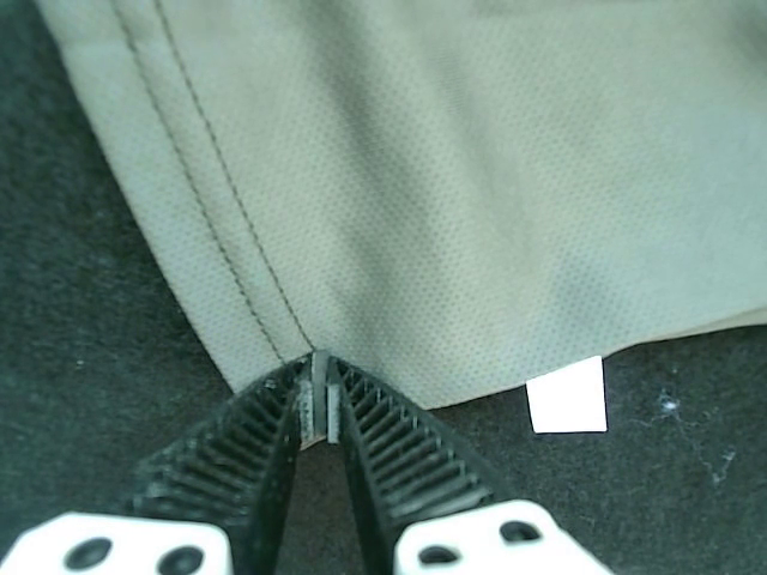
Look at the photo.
I need the width of the small white tag. In m, please. No need to be exact.
around 0.02 m
Report the depth value at the small white tag. In m, please. No need to be exact.
around 0.15 m
